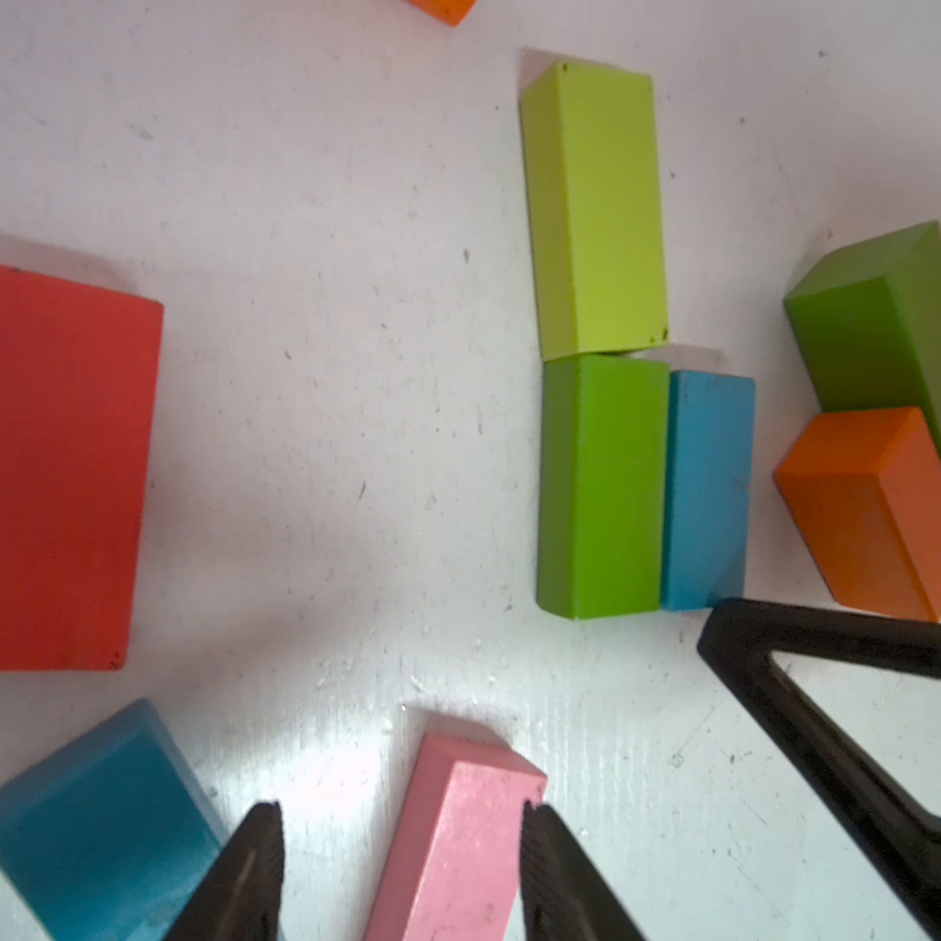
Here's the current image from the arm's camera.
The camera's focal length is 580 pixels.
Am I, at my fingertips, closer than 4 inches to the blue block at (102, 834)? yes
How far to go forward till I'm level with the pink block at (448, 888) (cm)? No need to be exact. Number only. 2
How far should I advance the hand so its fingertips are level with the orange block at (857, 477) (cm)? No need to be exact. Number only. 9
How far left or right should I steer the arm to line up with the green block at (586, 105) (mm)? right 43
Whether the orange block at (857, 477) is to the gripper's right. yes
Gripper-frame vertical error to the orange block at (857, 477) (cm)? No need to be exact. up 2
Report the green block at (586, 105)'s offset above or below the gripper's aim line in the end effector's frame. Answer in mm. up 105
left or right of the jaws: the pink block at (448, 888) right
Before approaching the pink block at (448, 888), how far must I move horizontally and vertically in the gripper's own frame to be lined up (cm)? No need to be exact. right 1; down 4
